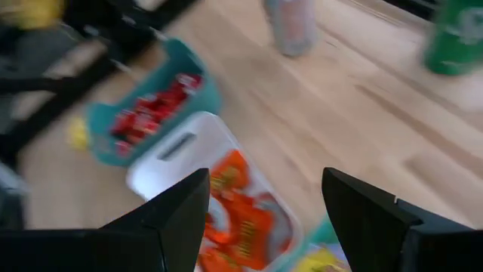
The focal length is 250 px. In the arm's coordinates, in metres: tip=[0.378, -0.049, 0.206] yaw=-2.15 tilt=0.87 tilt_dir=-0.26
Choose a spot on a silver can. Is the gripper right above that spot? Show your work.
Silver can: at (290, 18)
Where the gripper would land: (318, 226)
Error right in the picture ≈ 0.004 m
Error up in the picture ≈ 0.256 m
Picture right, in the arm's axes = (cos(yaw), sin(yaw)) = (cos(-2.15), sin(-2.15)) = (-0.547, -0.837)
Picture up, in the arm's axes = (-sin(yaw), cos(yaw)) = (0.837, -0.547)
Move = error right * picture right + error up * picture up = 0.004 * (-0.547, -0.837) + 0.256 * (0.837, -0.547) = (0.212, -0.143) m
Target = tip + move = (0.378, -0.049) + (0.212, -0.143) = (0.590, -0.192) m
Distance to move = sqrt(0.212^2 + (-0.143)^2) = 0.256 m
Lined up (within 0.02 m)? 0.256 >= 0.02, so no
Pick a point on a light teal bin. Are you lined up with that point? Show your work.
Light teal bin: at (183, 63)
Where the gripper would land: (318, 226)
Error right in the picture ≈ -0.188 m
Error up in the picture ≈ 0.270 m
Picture right, in the arm's axes = (cos(yaw), sin(yaw)) = (cos(-2.15), sin(-2.15)) = (-0.547, -0.837)
Picture up, in the arm's axes = (-sin(yaw), cos(yaw)) = (0.837, -0.547)
Move = error right * picture right + error up * picture up = -0.188 * (-0.547, -0.837) + 0.270 * (0.837, -0.547) = (0.329, 0.010) m
Target = tip + move = (0.378, -0.049) + (0.329, 0.010) = (0.707, -0.039) m
Distance to move = sqrt(0.329^2 + 0.010^2) = 0.329 m
Lined up (within 0.02 m)? 0.329 >= 0.02, so no
